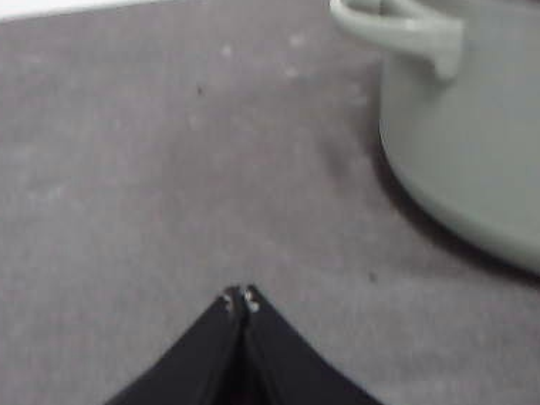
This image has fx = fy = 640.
Which object has the greater depth, the pot at pixel (x=530, y=134) or the point at (x=151, y=90)?
=> the point at (x=151, y=90)
i need the depth for the point at (x=365, y=337)
Use centimetres.
=> I'd estimate 28.7 centimeters.
Say how far the pot at pixel (x=530, y=134) is from the point at (x=388, y=321). Use centimetres.
=> roughly 10.1 centimeters
How far is the point at (x=276, y=80) from the point at (x=365, y=337)? Use centimetres.
=> The distance is about 28.1 centimeters.
Depth comparison between the point at (x=274, y=219) and the point at (x=388, y=321): which is farther?
=> The point at (x=274, y=219), it's more distant.
